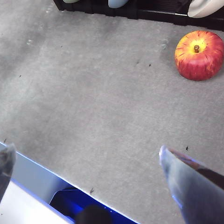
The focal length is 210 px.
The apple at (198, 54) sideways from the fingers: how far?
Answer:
For the fingers to line up with the apple at (198, 54), the hand should shift 15.9 centimetres right.
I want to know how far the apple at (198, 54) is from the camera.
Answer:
From the lens, the apple at (198, 54) is about 30.6 centimetres away.
